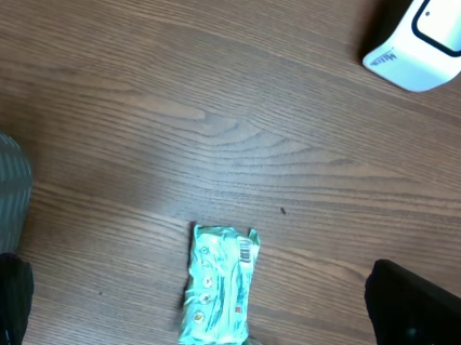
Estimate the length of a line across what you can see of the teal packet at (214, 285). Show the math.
Actual size: about 6.4 cm
Opposite edges: (189, 283), (249, 290)
Size in the image = sqrt((249 - 189)^2 + (290 - 283)^2) = 60 px
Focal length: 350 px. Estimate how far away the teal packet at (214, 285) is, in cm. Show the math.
Depth = focal length * actual size / size in the image = 350 * 6.4 / 60 = 37.3 cm
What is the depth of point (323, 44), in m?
0.422
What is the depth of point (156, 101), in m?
0.389
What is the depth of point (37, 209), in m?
0.366
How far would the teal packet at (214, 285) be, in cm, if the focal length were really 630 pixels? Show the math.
Depth = focal length * actual size / size in the image = 630 * 6.4 / 60 = 67.2 cm
